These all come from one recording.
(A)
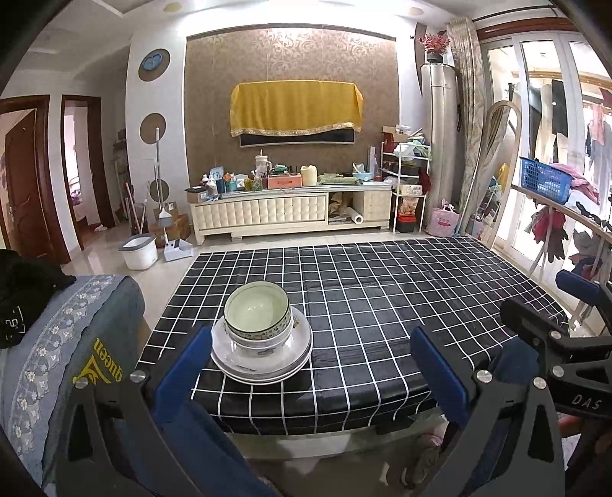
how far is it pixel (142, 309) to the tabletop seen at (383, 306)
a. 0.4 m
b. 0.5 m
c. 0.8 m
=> c. 0.8 m
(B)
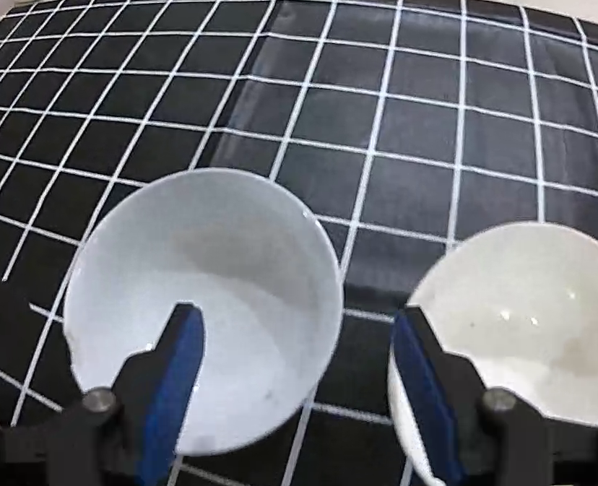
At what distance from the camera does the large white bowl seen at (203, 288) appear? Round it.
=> 0.2 m
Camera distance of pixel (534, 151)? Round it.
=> 0.2 m
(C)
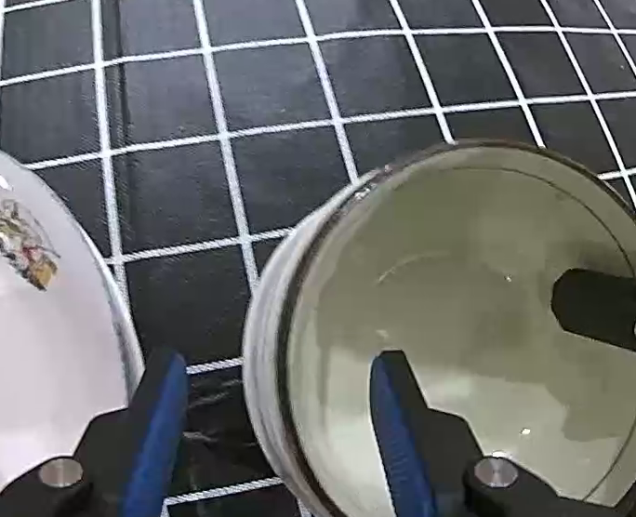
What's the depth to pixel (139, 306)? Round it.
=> 0.2 m
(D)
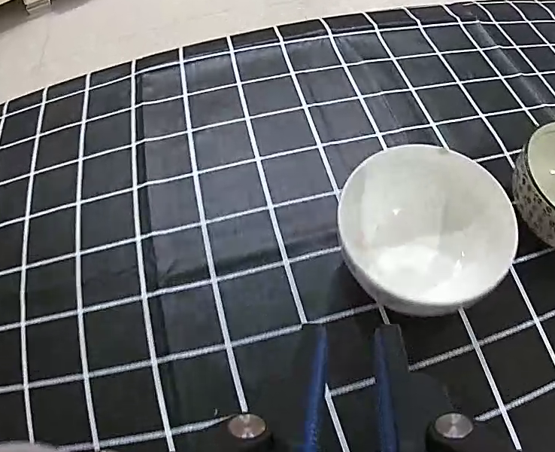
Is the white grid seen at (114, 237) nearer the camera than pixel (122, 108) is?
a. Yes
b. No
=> a. Yes
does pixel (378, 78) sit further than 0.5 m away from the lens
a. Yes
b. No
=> b. No
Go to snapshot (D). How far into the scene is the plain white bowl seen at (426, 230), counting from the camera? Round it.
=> 0.3 m
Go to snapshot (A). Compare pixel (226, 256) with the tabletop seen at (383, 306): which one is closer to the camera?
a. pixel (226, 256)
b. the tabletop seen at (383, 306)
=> b. the tabletop seen at (383, 306)
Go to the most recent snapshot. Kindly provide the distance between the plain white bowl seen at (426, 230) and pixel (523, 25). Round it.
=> 0.3 m
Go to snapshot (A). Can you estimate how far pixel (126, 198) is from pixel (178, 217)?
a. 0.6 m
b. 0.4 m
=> a. 0.6 m
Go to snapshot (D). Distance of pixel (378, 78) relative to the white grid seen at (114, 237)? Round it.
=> 0.3 m
